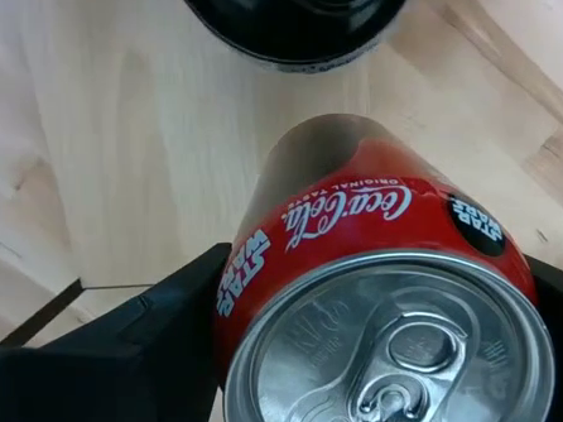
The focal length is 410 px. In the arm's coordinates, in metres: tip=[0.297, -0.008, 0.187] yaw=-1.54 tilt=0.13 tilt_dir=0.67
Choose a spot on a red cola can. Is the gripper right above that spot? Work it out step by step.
Red cola can: at (381, 332)
Where the gripper would land: (375, 267)
Error right in the image ~ 0.000 m
Error up in the image ~ 0.007 m (measured parallel to the ground, though from here the point appears below the landing spot)
Image right, in the arm's axes = (cos(yaw), sin(yaw)) = (cos(-1.54), sin(-1.54)) = (0.031, -1.000)
Image up, in the arm's axes = (-sin(yaw), cos(yaw)) = (1.000, 0.031)
Move = error right * image right + error up * image up = 0.000 * (0.031, -1.000) + 0.007 * (1.000, 0.031) = (0.007, 0.000) m
Goal = tip + move = (0.297, -0.008) + (0.007, 0.000) = (0.304, -0.008) m
Length of the move = sqrt(0.007**2 + 0.000**2) = 0.007 m
Lined up (within 0.02 m)? 0.007 < 0.02, so yes
